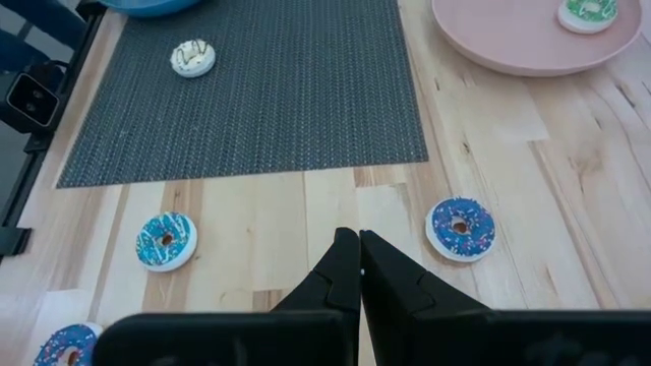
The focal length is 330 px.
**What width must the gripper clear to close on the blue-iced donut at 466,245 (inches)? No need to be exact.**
Just about 2 inches.

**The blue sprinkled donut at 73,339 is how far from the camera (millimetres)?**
I'd estimate 235 millimetres.

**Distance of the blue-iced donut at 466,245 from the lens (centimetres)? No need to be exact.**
24 centimetres from the camera.

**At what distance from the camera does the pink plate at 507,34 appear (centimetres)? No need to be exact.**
Its depth is about 34 centimetres.

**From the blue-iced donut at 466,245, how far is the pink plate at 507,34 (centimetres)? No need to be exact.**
It comes to 25 centimetres.

